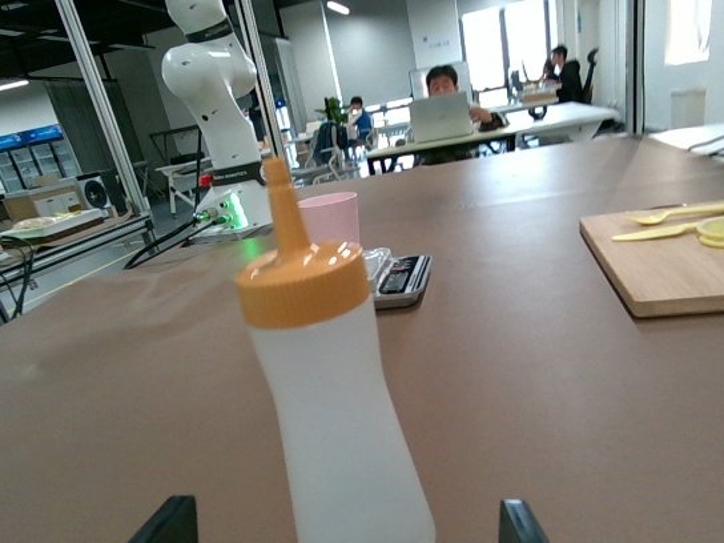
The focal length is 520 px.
what is distance of the bottle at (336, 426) to the camera
A rough figure will do. Roughly 18cm from the viewpoint.
sideways and vertical correction to aim the gripper at the bottle? A rough figure will do. Shift it 1cm to the left and 2cm up.
